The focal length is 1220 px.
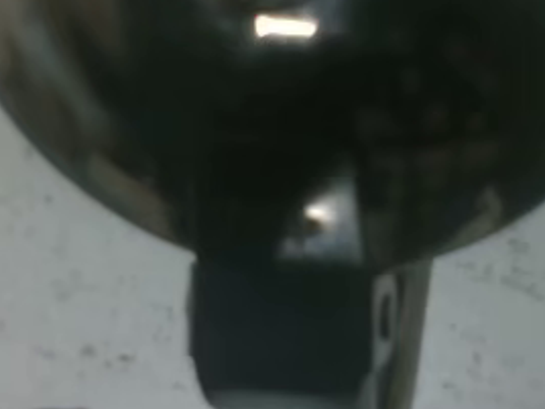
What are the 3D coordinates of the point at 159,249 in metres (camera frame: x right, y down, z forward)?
(-0.020, 0.008, 0.219)

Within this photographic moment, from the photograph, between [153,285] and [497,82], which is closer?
[497,82]

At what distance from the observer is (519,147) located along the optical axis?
0.358 feet

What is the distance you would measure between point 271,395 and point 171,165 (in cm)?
2.3

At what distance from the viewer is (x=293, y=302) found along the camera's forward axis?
11.4cm

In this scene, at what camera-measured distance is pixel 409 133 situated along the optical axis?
0.11 meters

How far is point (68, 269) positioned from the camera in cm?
22.5

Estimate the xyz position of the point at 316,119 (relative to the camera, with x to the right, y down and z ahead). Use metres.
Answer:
(0.004, -0.007, 0.106)

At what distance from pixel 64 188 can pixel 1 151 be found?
1.3 centimetres

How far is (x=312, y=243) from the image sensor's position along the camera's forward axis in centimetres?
11.2

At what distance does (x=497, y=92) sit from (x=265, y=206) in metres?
0.02

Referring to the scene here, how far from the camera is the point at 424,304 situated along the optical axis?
0.20m

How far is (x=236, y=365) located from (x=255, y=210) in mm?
15

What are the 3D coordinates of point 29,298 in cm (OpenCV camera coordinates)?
(-4.5, 1.7, 22.8)

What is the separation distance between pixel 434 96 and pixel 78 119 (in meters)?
0.03

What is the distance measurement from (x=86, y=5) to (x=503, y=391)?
0.13 m

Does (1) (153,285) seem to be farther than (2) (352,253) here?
Yes

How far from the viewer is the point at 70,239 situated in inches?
8.80

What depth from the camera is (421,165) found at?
0.11 metres

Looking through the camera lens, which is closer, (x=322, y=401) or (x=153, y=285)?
(x=322, y=401)

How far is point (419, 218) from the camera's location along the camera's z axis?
111mm
